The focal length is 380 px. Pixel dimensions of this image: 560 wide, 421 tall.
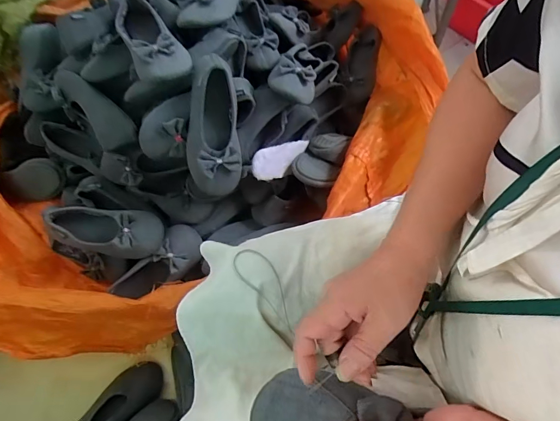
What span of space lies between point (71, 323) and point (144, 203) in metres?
0.281

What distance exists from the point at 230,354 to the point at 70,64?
814 mm

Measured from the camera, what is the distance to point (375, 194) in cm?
85.7

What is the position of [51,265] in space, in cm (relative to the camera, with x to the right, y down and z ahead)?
(-53.6, 13.0, 89.7)

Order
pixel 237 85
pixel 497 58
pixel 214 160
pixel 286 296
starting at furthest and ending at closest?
pixel 237 85
pixel 214 160
pixel 286 296
pixel 497 58

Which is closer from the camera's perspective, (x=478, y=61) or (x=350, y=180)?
(x=478, y=61)

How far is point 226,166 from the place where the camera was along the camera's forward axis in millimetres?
692

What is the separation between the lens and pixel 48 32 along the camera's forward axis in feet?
3.330

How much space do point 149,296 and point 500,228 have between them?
590 mm

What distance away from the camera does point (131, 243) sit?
0.753 meters

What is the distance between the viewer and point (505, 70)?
311 mm

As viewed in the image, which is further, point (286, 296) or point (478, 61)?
point (286, 296)

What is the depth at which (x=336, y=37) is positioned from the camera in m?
1.042

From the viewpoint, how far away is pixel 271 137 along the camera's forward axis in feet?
2.658

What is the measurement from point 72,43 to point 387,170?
758mm

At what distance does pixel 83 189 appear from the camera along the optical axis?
2.700ft

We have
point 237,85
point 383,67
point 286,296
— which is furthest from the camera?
point 383,67

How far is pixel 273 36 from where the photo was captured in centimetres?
87.4

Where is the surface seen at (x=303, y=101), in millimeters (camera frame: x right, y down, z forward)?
(48, -221, 773)

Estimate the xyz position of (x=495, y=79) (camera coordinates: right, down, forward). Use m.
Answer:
(0.184, -0.112, 0.328)

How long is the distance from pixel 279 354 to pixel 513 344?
0.273 m

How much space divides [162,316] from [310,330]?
1.492 ft

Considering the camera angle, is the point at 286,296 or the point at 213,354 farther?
the point at 213,354
